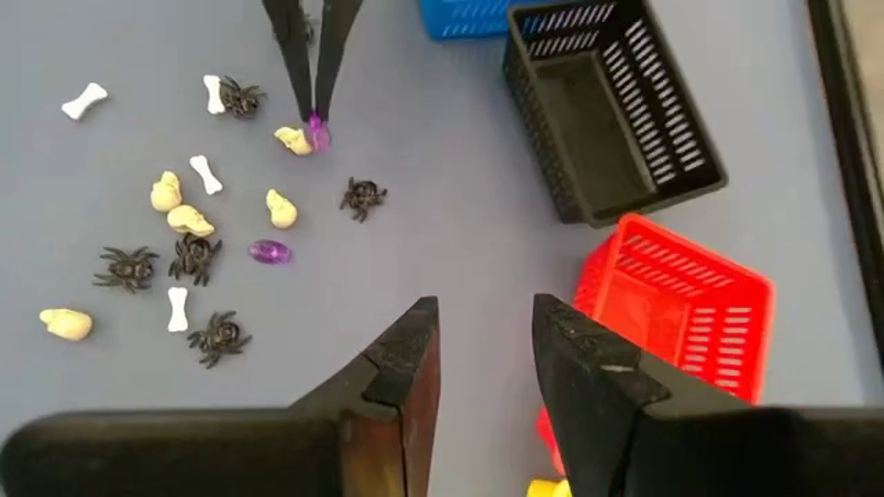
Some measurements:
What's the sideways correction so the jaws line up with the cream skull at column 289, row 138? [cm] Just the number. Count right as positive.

-10.6

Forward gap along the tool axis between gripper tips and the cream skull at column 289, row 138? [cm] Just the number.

19.3

